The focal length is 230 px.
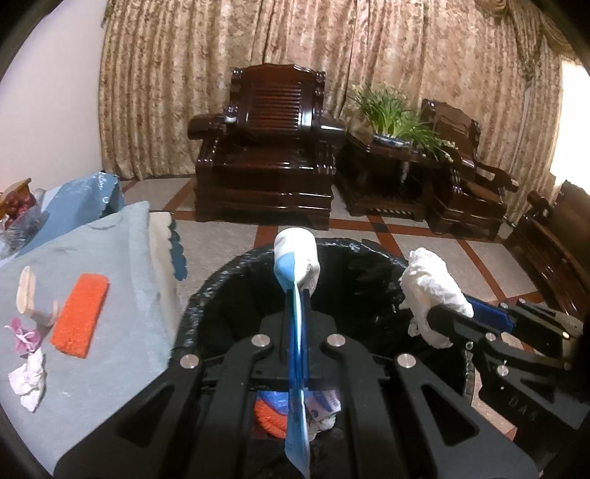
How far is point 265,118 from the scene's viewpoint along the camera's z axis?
148.4cm

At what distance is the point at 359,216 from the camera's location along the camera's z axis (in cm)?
150.7

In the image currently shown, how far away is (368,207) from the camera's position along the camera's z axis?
58.11 inches

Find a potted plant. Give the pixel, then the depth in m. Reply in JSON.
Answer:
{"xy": [395, 114], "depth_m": 1.237}

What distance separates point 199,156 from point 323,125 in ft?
2.27

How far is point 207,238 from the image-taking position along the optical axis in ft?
3.85

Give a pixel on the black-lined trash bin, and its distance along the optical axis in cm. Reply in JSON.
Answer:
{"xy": [206, 294], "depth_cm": 23.1}

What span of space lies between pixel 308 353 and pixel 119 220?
445mm

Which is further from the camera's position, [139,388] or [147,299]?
[147,299]

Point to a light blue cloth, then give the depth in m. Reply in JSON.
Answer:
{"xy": [121, 287], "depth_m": 0.239}

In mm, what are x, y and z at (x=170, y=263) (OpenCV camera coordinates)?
(-229, 40, 366)

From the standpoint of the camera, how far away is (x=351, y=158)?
1.51 metres

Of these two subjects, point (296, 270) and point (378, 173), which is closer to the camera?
point (296, 270)

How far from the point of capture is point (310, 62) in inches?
54.81

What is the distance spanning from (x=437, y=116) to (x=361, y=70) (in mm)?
788

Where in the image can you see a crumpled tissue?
(29, 380)

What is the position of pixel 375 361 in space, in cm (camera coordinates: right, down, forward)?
(2.9, 4.4, 7.1)

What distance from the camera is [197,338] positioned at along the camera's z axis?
0.19 metres

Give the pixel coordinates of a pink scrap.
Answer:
(23, 337)

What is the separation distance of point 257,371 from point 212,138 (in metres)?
1.30

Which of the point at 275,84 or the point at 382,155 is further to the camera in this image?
the point at 275,84

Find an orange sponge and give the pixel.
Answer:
(81,313)

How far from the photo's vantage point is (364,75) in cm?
138.7
